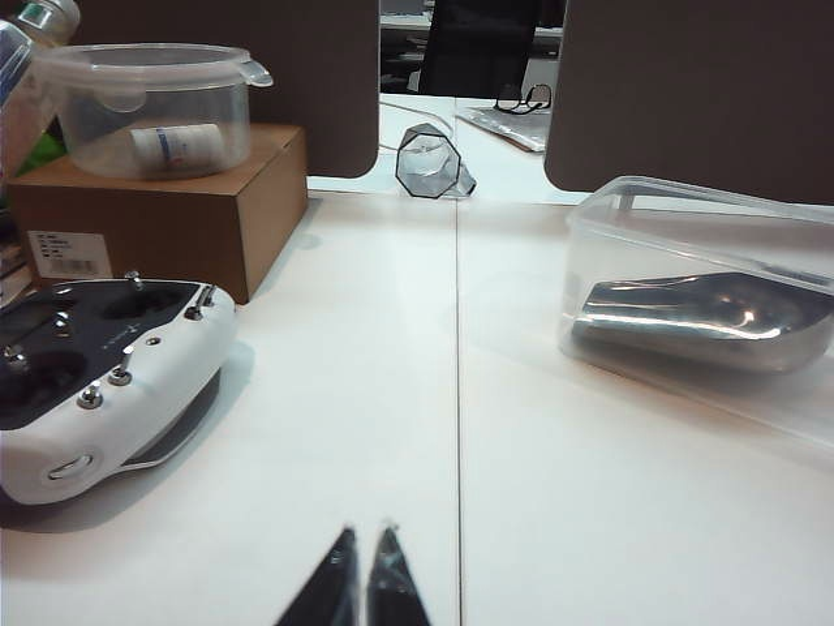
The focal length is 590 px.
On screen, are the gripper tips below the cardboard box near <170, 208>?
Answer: yes
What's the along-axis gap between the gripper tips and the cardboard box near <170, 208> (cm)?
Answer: around 36.4 cm
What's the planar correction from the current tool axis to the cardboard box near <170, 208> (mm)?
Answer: 189 mm to the left, 67 mm down
